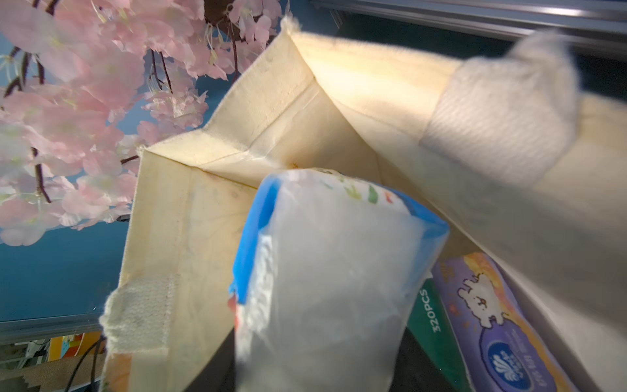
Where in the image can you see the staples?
Not in the image
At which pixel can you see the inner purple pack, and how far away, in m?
<502, 322>, 0.134 m
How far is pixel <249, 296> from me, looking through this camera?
0.066 m
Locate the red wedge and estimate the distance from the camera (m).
Not in view
